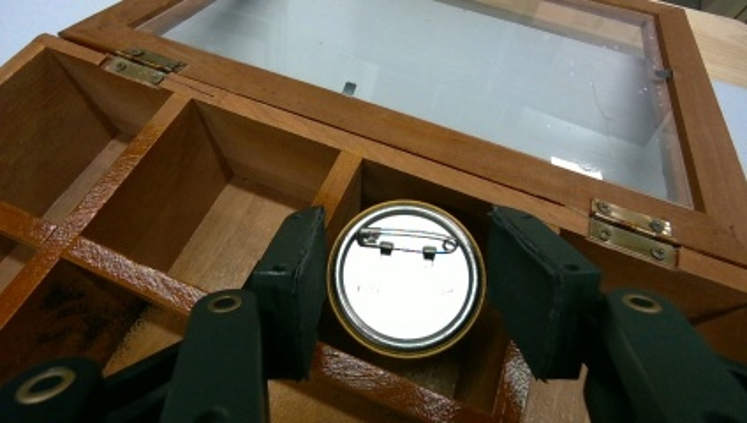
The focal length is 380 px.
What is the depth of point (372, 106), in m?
0.14
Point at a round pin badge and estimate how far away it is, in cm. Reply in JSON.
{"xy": [406, 279], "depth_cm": 9.1}
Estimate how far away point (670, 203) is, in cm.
12.3
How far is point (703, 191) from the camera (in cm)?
13.0
